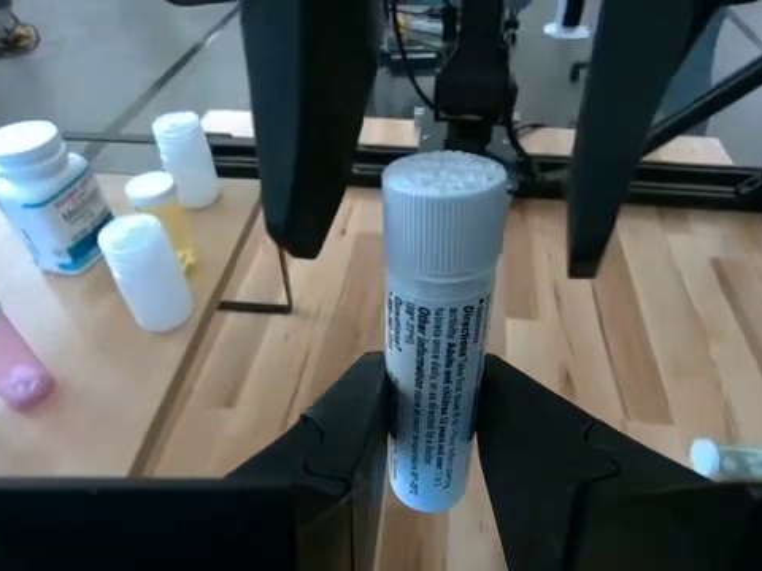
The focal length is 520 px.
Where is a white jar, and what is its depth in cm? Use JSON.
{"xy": [45, 189], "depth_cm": 29.2}
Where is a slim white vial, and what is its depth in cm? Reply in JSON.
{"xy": [443, 184], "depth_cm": 7.7}
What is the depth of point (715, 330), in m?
0.478
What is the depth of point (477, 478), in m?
0.380
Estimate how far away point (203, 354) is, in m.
0.466
